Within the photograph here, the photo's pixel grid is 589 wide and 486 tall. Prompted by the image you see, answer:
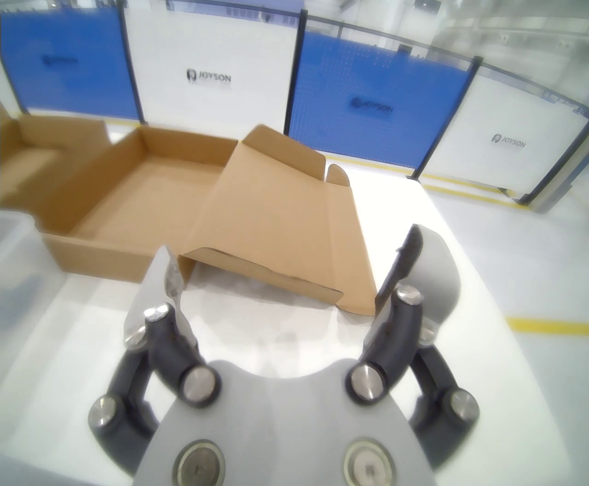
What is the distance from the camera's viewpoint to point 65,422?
0.588ft

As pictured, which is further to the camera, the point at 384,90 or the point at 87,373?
the point at 384,90

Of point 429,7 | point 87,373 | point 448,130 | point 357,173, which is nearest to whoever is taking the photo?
point 87,373

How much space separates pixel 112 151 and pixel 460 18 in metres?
2.579

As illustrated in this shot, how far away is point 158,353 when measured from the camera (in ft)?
0.224

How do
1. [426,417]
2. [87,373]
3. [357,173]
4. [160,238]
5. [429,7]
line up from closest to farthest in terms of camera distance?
[426,417]
[87,373]
[160,238]
[357,173]
[429,7]

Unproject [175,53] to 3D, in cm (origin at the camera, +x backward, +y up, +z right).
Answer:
(-182.4, 159.2, -96.8)

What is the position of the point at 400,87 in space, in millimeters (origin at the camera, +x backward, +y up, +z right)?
(-1886, 1330, 1008)

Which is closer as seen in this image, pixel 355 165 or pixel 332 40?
pixel 332 40

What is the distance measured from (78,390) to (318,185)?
0.467 meters

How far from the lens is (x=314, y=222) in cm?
38.2

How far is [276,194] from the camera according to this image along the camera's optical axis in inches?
15.25

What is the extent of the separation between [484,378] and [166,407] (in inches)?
14.54

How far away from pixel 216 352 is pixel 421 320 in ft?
0.770

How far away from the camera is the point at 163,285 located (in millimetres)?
93

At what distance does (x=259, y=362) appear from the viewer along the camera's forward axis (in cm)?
24.1

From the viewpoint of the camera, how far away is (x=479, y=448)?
20.6 centimetres

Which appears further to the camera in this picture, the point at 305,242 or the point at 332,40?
the point at 332,40

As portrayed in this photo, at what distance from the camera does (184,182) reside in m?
0.443

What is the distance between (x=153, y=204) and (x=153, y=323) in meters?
0.375

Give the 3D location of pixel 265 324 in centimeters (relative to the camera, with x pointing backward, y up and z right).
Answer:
(-27.1, -10.9, -2.7)

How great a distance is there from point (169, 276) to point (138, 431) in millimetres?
57

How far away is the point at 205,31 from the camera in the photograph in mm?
1712
